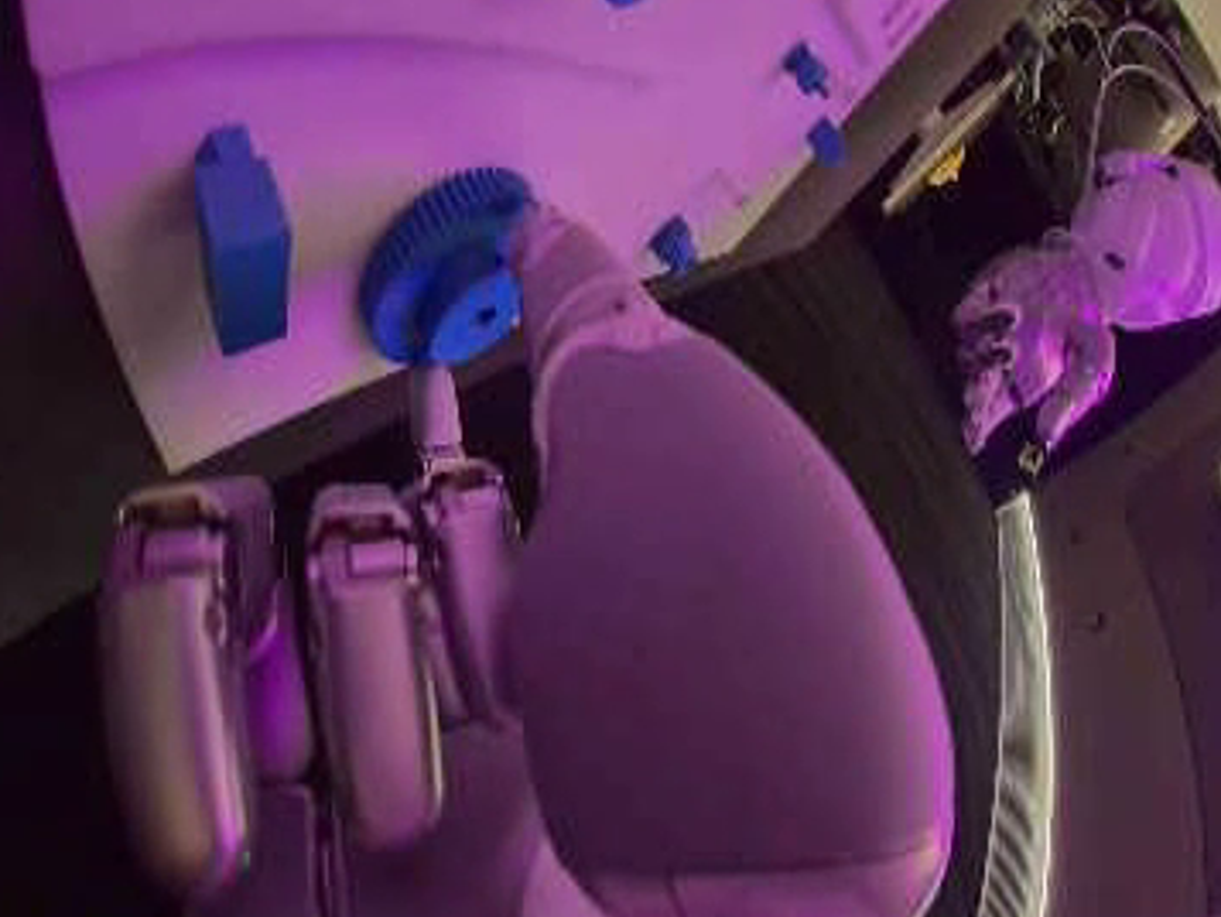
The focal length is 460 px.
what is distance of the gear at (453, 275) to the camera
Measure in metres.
Somewhere near 0.119 m.
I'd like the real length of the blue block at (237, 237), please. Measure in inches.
1.3 in end to end.
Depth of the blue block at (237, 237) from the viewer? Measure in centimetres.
About 5.5 cm.
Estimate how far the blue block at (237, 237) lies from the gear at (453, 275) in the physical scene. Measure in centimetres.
Approximately 6.8 cm.
